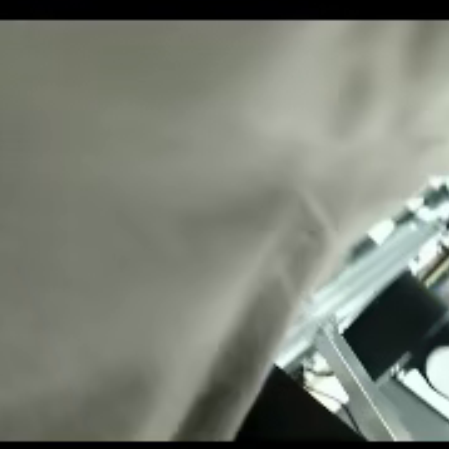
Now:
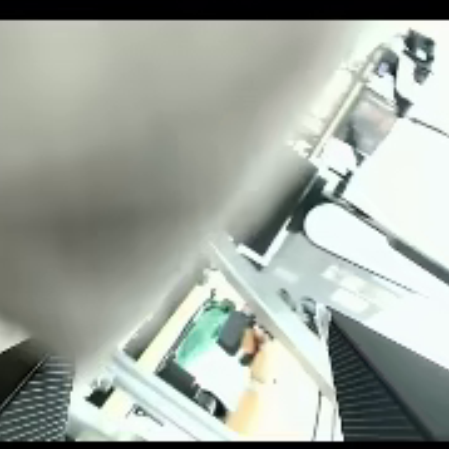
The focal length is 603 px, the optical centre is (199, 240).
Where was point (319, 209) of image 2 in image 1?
[445, 352]
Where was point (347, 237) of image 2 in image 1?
out of view
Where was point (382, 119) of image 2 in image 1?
out of view
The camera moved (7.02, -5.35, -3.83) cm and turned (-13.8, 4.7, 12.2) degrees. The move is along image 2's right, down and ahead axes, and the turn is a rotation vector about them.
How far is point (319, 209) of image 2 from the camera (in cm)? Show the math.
Same point in image 1: (445, 352)
Lens distortion: small
Corrected for the turn = (445, 352) rotated by (13.8, -4.7, -12.2) degrees = (390, 158)
Parallax in x = 390 - 319 = 71 px
Pixels from centre = 390 - 199 = 191 px
Depth = (focal length · move right - pixels from centre · move ahead) / parallax = (603 · 7.02 - 191 · (-3.83)) / 71 = (4233.06 - (-731.53)) / 71 = 4964.59 / 71 = 69.9 cm
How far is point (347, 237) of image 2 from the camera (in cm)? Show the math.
Same point in image 1: out of view, so can't triangulate
Estimated depth ≈ 69.1 cm
